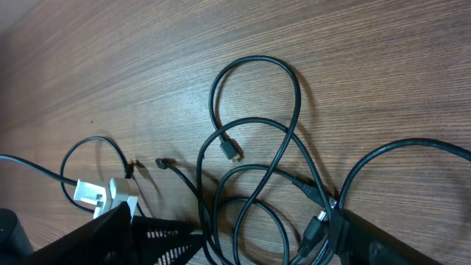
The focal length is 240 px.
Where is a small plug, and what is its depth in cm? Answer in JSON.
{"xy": [228, 146], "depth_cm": 28.1}
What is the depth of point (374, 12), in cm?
21.1
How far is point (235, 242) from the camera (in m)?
0.275
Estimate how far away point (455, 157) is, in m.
0.185
